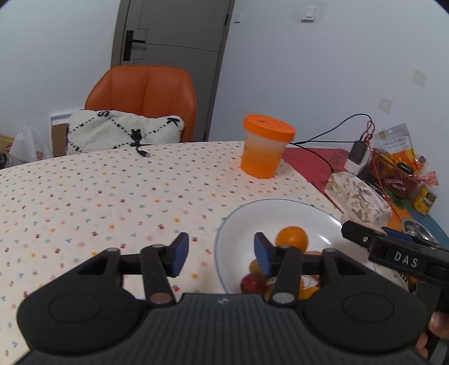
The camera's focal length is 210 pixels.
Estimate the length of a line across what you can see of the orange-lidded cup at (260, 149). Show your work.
Real span ≈ 12.5 cm
Opposite edges: (252, 176), (272, 117)
Apparent span = √((272 - 252)² + (176 - 117)²) = 62 px
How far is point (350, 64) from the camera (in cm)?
66.2
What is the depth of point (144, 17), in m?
1.02
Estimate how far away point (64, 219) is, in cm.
22.1
